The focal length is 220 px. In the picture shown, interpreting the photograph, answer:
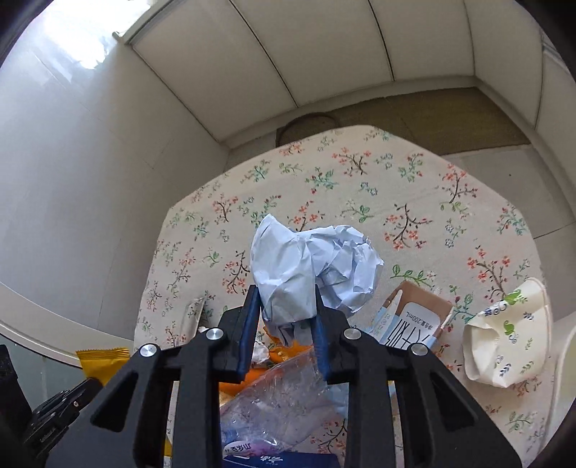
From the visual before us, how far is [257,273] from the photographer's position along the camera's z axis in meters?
0.11

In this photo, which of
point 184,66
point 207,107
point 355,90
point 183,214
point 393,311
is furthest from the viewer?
point 207,107

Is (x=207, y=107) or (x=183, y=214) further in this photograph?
(x=207, y=107)

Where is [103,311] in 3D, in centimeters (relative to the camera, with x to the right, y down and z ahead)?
(-43.2, 17.4, 37.7)

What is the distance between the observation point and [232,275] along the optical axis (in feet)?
0.90

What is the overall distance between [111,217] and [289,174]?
477 millimetres

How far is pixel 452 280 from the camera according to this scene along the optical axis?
16.0cm

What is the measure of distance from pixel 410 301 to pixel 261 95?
0.84 meters

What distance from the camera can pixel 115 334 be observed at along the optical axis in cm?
38.8

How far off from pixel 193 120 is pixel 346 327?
0.96 metres

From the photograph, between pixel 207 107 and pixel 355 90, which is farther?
pixel 207 107

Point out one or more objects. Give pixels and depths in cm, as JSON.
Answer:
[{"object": "crumpled paper", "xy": [310, 266], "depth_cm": 9.4}]

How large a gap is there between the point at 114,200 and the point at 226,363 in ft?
1.97

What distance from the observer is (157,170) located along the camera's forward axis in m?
0.61

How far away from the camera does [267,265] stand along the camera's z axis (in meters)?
0.11

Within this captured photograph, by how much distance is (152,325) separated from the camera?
1.018 feet

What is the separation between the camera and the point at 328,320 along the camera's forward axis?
0.282 feet

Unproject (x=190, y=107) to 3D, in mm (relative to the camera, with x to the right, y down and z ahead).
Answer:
(-385, -541, 741)
